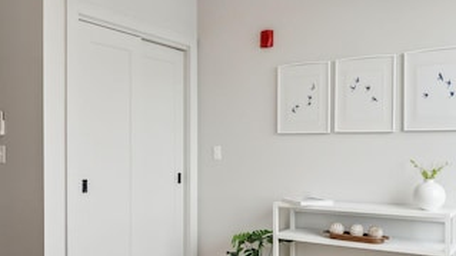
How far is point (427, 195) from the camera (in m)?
3.006
